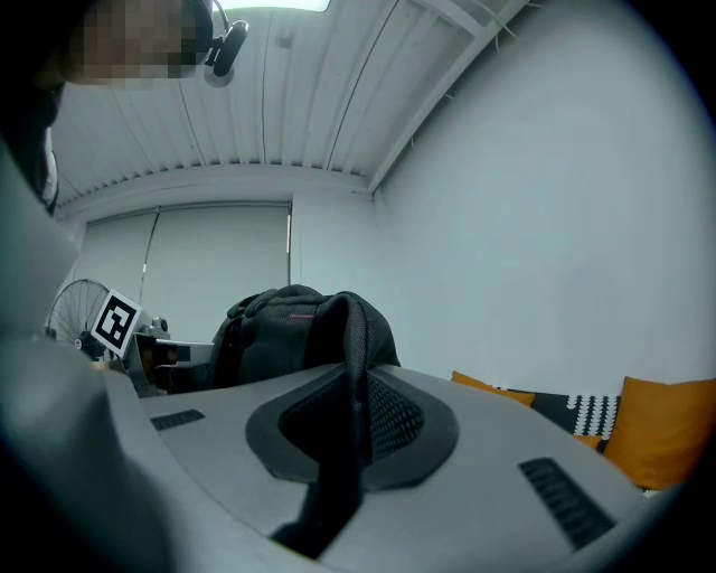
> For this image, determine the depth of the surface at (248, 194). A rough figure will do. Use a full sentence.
Relative to the camera, the surface at (248, 194) sits at a depth of 141 centimeters.
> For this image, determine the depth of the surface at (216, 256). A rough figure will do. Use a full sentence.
Relative to the camera, the surface at (216, 256) sits at a depth of 130 centimeters.
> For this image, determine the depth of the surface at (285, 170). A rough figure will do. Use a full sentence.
Relative to the camera, the surface at (285, 170) sits at a depth of 144 centimeters.
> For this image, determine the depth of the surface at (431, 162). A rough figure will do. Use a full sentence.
Relative to the camera, the surface at (431, 162) sits at a depth of 110 centimeters.
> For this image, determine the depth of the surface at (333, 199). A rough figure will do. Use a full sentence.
Relative to the camera, the surface at (333, 199) sits at a depth of 166 centimeters.
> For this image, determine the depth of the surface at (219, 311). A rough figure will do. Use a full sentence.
Relative to the camera, the surface at (219, 311) sits at a depth of 124 centimeters.
